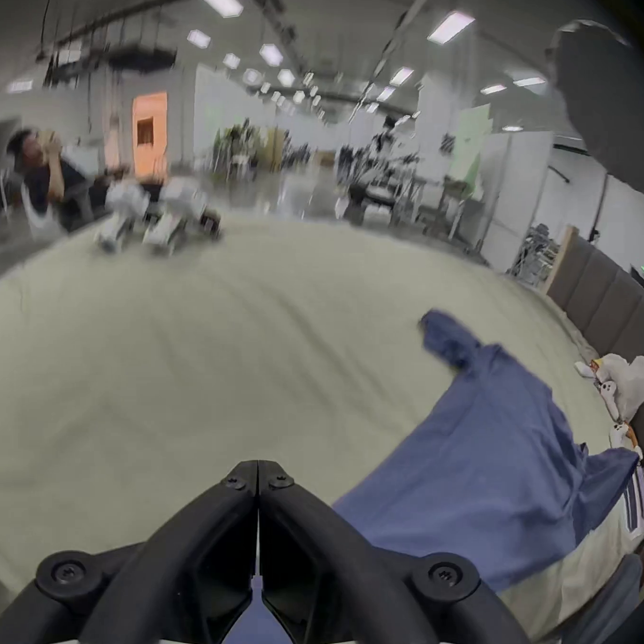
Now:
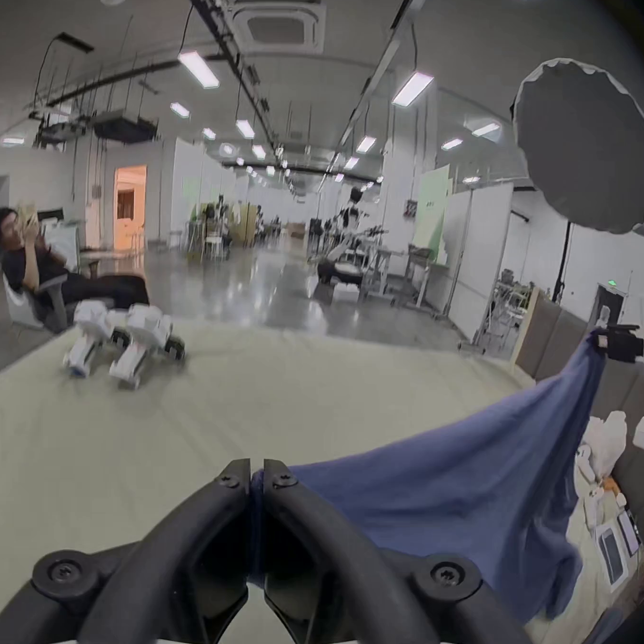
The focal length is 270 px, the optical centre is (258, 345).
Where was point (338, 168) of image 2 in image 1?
[372, 98]
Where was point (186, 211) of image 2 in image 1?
[210, 135]
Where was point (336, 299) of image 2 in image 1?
[366, 220]
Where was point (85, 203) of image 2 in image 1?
[103, 132]
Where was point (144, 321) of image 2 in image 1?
[180, 192]
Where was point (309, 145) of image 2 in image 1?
[341, 73]
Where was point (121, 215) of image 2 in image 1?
[141, 141]
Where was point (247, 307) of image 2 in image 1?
[276, 217]
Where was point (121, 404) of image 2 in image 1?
[155, 267]
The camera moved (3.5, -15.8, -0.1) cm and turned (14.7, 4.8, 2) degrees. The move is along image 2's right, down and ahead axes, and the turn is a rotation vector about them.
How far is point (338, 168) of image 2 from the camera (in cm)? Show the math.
Same point in image 1: (372, 98)
Lens distortion: too large to triangulate
Depth ~ 607.0 cm
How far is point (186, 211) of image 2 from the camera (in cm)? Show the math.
Same point in image 1: (210, 135)
Lens distortion: too large to triangulate
Depth ~ 635.1 cm
